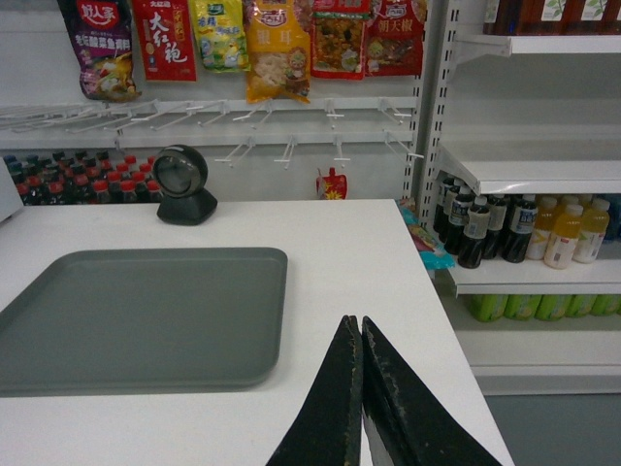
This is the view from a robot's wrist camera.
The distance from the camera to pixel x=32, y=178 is 1.040 metres.
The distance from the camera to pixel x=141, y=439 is 0.349 metres.
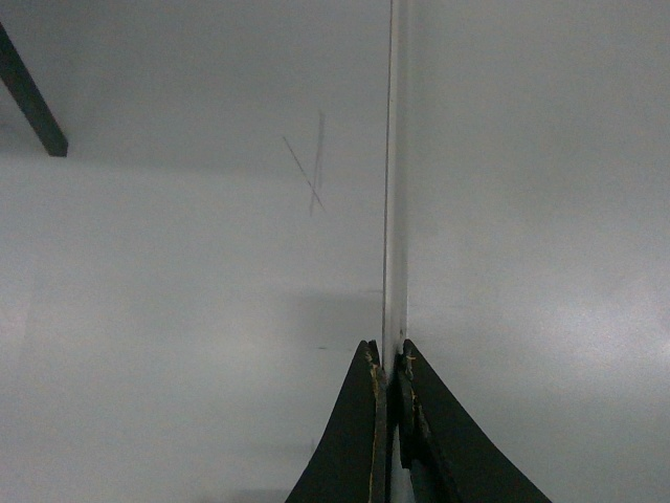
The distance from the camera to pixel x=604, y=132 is 0.129 metres.
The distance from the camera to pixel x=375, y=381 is 0.082 metres.
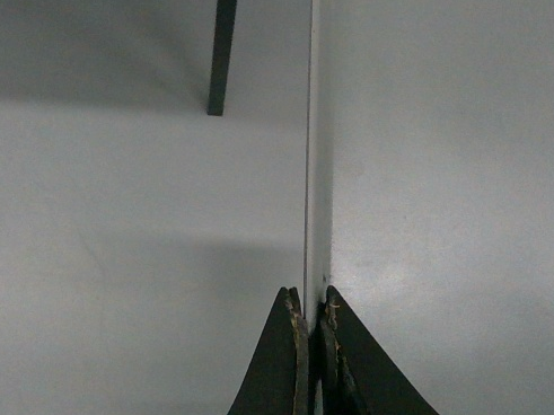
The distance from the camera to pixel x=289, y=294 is 0.092 metres.
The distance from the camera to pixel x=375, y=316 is 0.139 metres.
